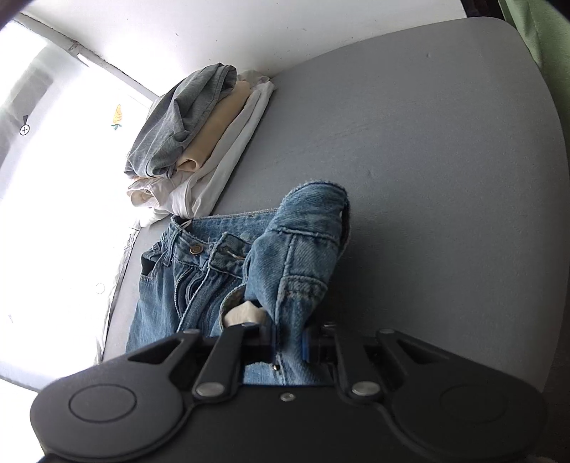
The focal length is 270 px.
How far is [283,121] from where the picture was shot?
34.4cm

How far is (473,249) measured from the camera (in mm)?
138

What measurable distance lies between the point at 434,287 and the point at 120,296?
2.103 feet

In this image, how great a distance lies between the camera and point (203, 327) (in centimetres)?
23.5

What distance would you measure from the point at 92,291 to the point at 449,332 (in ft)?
2.399

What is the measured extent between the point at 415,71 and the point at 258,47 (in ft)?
1.002

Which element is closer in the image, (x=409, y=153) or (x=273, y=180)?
(x=409, y=153)

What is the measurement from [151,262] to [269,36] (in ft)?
1.383

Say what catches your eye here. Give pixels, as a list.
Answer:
- waist (299, 246)

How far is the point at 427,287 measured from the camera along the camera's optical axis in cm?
15.1

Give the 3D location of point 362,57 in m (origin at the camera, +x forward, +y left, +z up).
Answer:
(0.294, -0.101, 0.268)

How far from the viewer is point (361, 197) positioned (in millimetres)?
211

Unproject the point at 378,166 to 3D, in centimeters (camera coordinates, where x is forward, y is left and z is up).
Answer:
(21.1, -7.5, 6.9)

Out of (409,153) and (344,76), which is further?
(344,76)

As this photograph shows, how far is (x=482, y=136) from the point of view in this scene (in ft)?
0.508

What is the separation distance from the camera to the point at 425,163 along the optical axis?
0.599 ft

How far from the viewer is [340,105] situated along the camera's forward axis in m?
0.278

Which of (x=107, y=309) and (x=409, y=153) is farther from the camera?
(x=107, y=309)
